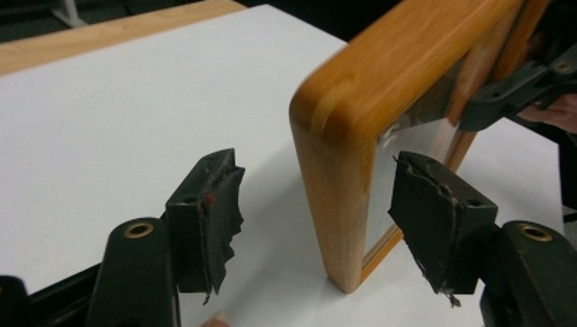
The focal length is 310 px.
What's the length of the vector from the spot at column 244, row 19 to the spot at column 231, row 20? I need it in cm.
~2.3 cm
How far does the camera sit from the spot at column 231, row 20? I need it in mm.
~470 mm
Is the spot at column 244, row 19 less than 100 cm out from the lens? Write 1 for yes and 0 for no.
1
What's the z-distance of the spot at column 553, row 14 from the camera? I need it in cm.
~17.3 cm
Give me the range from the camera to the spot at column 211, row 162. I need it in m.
~0.090 m
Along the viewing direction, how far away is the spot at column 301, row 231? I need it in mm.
~232 mm
